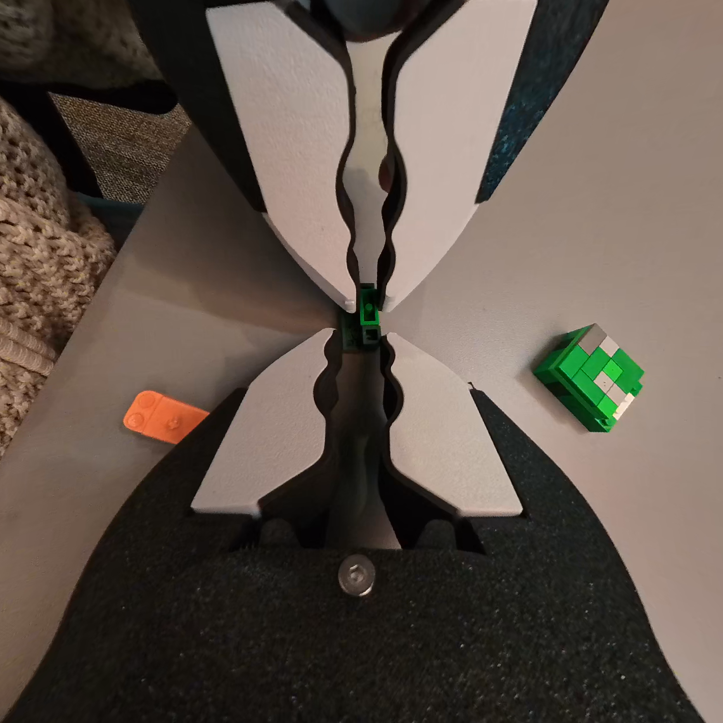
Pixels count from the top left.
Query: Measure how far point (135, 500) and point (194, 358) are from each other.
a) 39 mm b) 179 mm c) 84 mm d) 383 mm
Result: c
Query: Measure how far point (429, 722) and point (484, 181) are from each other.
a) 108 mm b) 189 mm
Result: a
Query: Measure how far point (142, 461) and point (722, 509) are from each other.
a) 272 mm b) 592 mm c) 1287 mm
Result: a
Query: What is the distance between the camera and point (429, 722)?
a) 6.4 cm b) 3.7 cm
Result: b
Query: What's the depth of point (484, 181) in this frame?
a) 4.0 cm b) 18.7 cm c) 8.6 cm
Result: c
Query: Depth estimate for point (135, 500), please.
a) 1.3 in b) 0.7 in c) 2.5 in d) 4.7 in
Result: c
